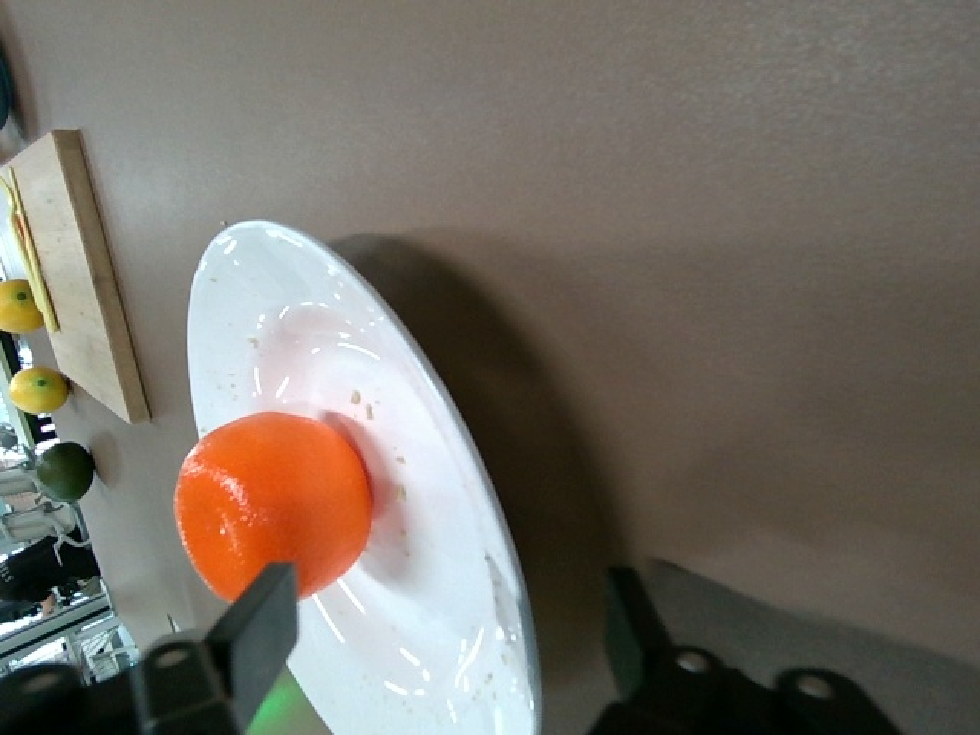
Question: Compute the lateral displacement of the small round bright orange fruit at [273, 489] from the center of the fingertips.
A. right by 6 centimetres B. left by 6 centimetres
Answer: B. left by 6 centimetres

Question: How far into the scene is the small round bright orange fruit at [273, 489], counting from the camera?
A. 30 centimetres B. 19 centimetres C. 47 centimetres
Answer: B. 19 centimetres

